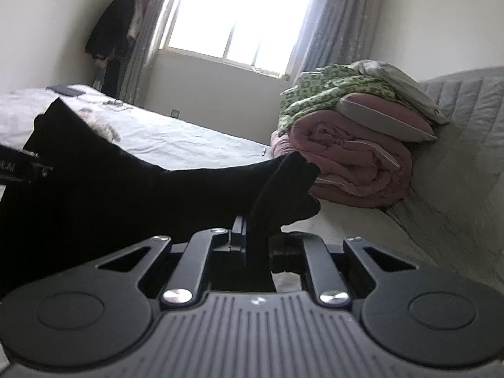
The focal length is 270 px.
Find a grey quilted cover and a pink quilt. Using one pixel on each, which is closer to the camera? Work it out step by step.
Grey quilted cover: pixel (471, 208), depth ≈ 54.0 cm
Pink quilt: pixel (365, 166), depth ≈ 89.8 cm
Comparison: 54.0 < 89.8
Answer: grey quilted cover
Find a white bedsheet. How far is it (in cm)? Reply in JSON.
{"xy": [173, 144], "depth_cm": 106.8}
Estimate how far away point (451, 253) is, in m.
0.523
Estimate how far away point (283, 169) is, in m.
0.134
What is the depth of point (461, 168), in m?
0.655
